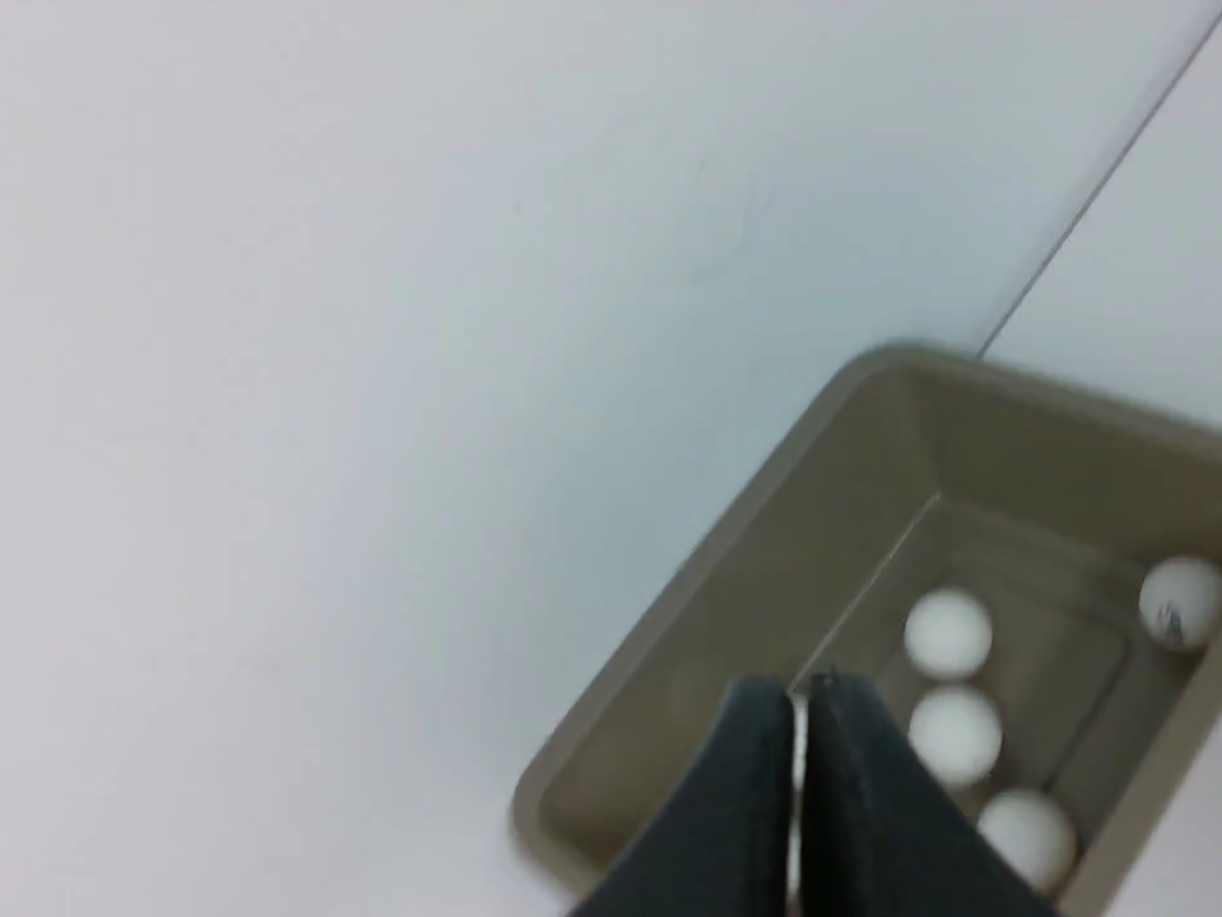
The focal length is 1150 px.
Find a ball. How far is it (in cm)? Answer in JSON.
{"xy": [951, 625], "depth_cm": 51.6}
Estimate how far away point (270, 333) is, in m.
0.323
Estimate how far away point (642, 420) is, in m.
0.459
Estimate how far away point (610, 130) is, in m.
0.395
